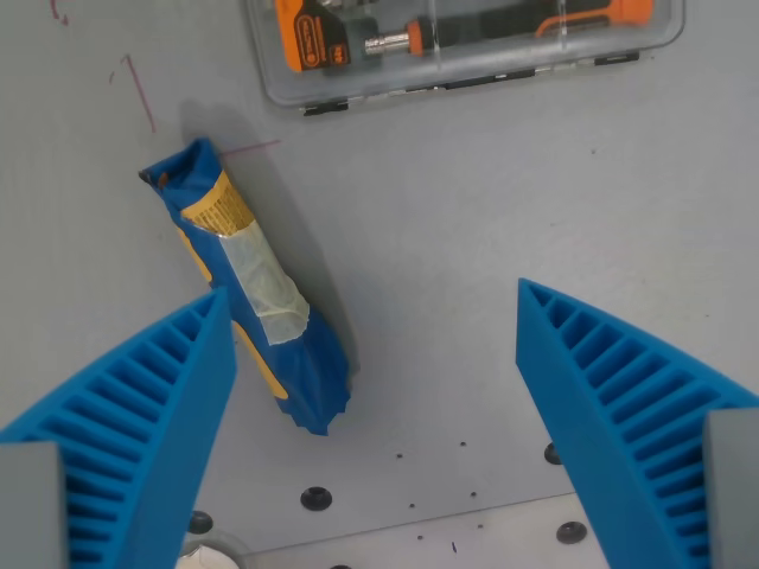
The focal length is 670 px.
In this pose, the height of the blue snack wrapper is 3.7 cm.
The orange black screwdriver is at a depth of 28.1 cm.
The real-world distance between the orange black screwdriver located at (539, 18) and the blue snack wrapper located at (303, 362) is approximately 18.9 cm.
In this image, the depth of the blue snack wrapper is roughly 33.3 cm.
